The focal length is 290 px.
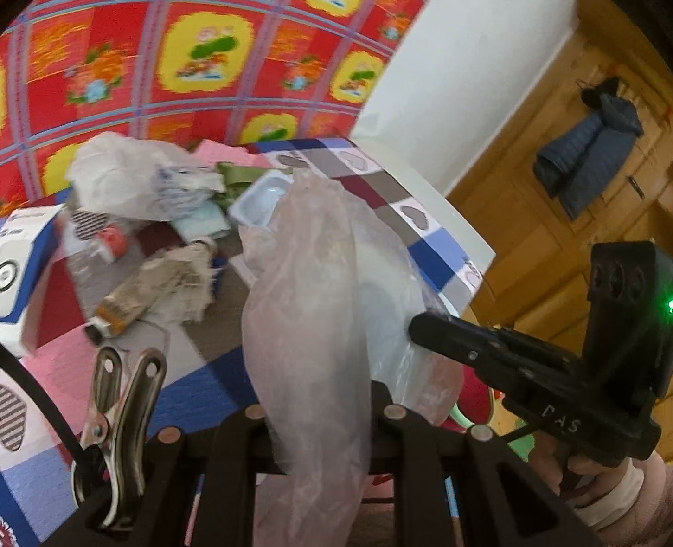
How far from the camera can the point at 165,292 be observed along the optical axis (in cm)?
20.7

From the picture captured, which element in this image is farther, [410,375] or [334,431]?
[410,375]

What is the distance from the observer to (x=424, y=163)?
1068 millimetres

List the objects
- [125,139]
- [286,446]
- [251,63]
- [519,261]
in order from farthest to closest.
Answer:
[519,261] → [251,63] → [125,139] → [286,446]

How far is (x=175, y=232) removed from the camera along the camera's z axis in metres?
0.25

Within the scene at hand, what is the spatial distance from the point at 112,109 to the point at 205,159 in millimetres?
140

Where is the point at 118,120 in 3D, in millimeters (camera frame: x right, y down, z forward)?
(-244, -179, 216)

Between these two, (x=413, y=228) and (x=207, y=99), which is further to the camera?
(x=413, y=228)

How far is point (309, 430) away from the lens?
0.07 metres

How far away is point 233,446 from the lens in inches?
2.43

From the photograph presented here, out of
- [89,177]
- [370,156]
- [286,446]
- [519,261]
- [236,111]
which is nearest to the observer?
[286,446]

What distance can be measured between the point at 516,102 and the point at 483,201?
69.9cm

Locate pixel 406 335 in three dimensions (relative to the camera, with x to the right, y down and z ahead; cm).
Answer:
(3.9, 3.4, 15.4)

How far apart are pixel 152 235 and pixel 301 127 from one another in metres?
0.34

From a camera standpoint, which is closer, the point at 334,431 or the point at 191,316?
the point at 334,431

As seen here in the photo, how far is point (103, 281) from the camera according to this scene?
0.619 ft

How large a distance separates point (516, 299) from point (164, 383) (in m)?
1.83

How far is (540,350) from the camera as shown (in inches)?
5.67

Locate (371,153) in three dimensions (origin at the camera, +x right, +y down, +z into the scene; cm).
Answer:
(7.7, -25.4, 56.4)

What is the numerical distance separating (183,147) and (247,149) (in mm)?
98

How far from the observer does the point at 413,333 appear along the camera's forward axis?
15.3 centimetres

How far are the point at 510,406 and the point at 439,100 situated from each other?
867 mm

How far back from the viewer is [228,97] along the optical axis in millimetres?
311
